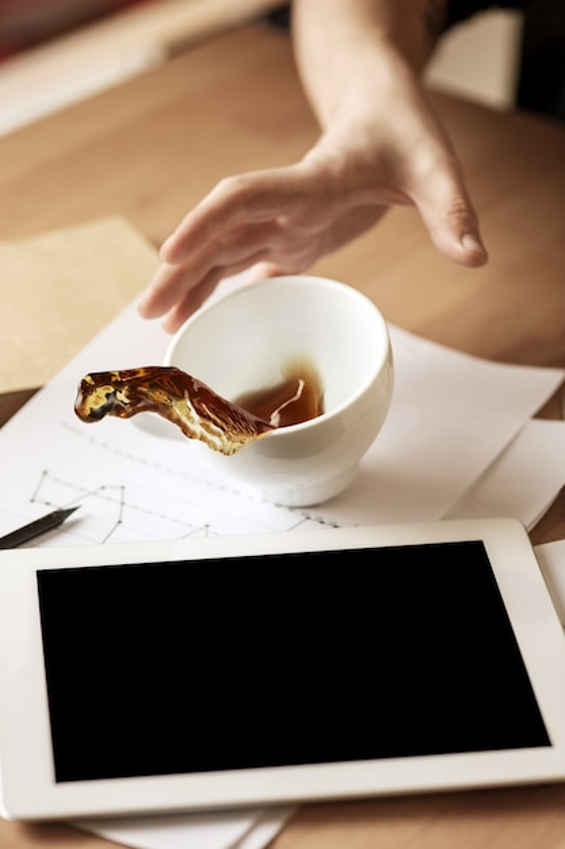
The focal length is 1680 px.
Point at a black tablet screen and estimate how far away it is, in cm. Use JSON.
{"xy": [282, 659], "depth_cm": 67.3}
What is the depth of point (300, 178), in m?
0.839
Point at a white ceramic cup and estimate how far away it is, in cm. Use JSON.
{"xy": [260, 362], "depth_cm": 77.9}
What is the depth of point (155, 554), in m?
0.717
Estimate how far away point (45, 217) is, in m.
0.954
